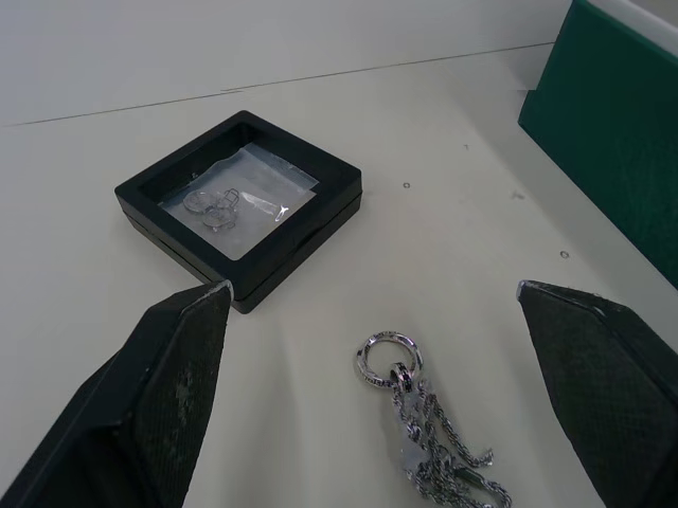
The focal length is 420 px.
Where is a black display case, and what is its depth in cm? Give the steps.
Position in the image: (149, 196)
Endpoints: (174, 258), (300, 140)
Span in pixels = sqrt((300 - 174)^2 + (258 - 140)^2) = 173 px
Actual span: about 7.0 cm
Depth = focal length * actual span / span in pixels = 420 * 7.0 / 173 = 17.0 cm
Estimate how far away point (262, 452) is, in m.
0.119
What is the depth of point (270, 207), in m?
0.174
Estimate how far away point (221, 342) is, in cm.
9.3
